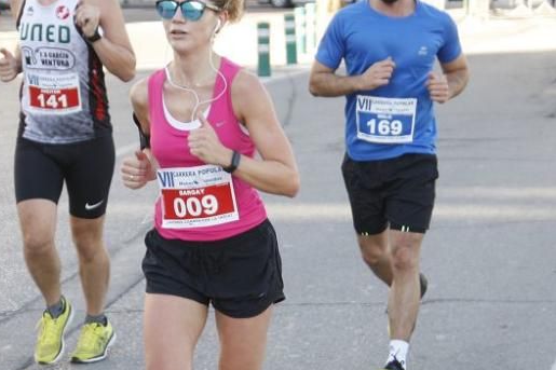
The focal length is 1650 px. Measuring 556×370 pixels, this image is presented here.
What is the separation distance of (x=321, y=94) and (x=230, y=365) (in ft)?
7.41

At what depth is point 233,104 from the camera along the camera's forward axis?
16.3 ft

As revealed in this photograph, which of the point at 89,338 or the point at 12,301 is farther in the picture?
the point at 12,301

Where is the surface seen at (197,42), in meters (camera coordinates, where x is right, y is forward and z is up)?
(-0.24, 4.90, 0.42)

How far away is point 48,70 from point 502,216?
15.6ft

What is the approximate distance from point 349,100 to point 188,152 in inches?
84.3

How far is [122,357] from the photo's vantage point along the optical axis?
7.47m

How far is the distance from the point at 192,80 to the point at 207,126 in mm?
242

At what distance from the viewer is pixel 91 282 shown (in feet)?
24.5

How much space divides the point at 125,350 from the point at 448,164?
21.5 ft

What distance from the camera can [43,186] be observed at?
714 centimetres

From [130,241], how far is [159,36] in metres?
23.3

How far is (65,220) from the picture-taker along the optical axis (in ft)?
37.8

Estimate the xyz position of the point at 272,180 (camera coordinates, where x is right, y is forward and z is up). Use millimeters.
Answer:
(-16, 4891, 13)

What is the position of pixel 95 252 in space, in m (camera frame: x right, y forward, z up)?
(-0.83, 7.44, -0.31)

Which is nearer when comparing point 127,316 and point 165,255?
point 165,255

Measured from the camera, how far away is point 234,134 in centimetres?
498

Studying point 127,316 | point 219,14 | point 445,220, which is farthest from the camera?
point 445,220

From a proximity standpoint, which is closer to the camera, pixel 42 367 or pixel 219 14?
pixel 219 14

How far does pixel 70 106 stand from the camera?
7169 mm

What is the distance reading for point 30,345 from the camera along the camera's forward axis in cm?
770

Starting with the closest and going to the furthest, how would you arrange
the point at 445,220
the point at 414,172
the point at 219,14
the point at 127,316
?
the point at 219,14
the point at 414,172
the point at 127,316
the point at 445,220

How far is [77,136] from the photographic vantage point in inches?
284
